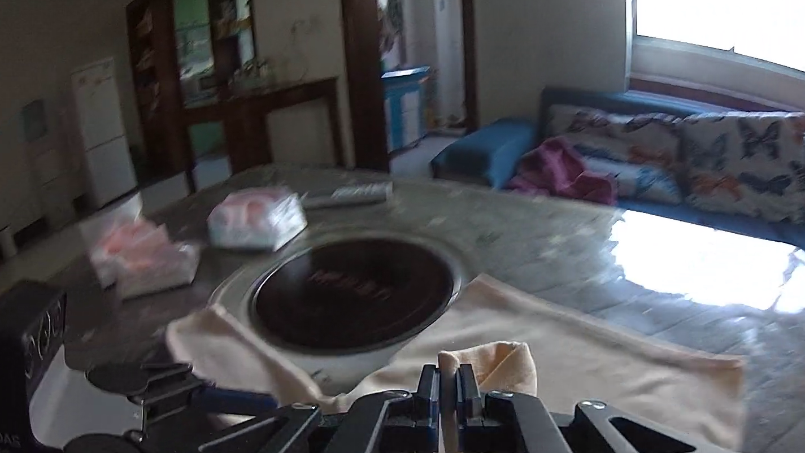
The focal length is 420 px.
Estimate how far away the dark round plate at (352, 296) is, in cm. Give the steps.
Actual span ≈ 23.1 cm
Opposite edges: (252, 315), (453, 276)
Apparent span = sqrt((453 - 252)^2 + (315 - 276)^2) = 205 px
Distance = focal length * actual span / apparent span = 420 * 23.1 / 205 = 47.3 cm
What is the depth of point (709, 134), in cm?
146.4
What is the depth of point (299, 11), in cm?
227.0
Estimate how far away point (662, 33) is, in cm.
208.0
